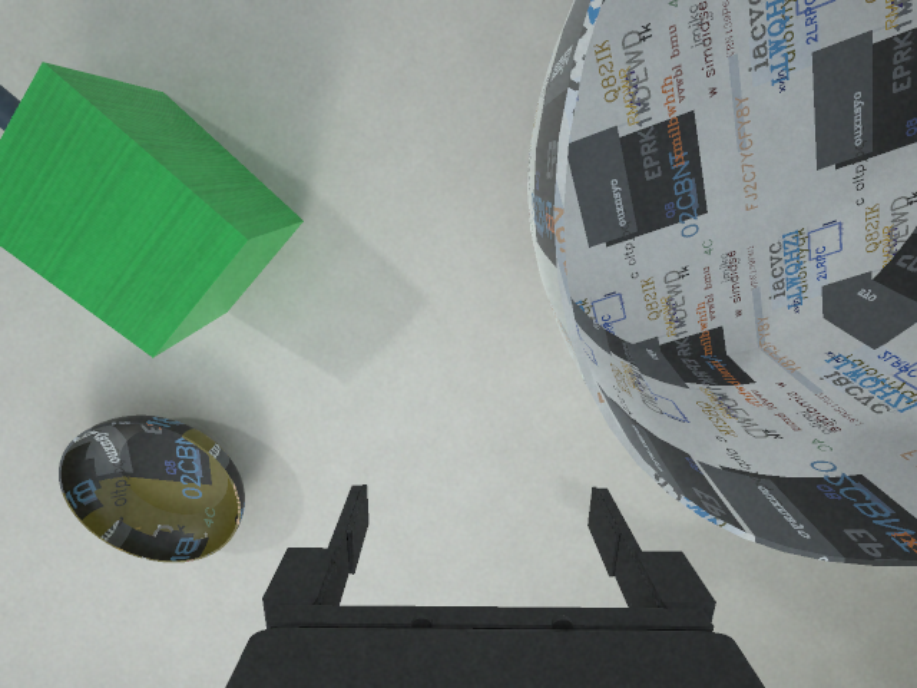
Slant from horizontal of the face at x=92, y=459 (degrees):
43
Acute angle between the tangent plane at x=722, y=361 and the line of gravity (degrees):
12
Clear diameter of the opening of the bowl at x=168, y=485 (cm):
9.8
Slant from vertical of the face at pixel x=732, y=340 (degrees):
90
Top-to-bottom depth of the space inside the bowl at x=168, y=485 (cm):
2.1
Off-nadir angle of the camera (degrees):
22
